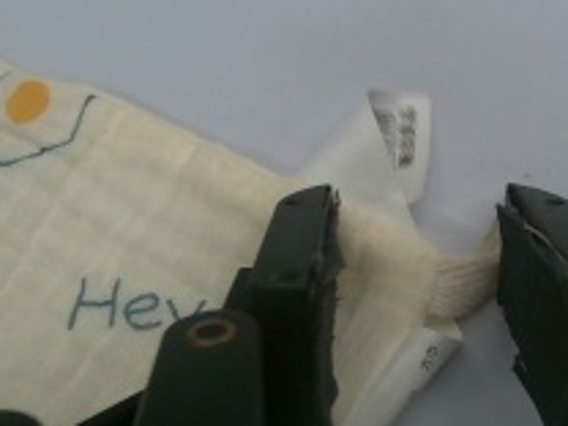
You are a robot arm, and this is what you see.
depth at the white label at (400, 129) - 5.0 inches
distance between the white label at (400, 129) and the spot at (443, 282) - 1.9 inches
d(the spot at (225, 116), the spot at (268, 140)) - 0.5 inches
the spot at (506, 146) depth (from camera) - 4.8 inches
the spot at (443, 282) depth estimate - 3.4 inches
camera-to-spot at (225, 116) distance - 5.3 inches
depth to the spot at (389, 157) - 4.8 inches
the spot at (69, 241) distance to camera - 5.0 inches
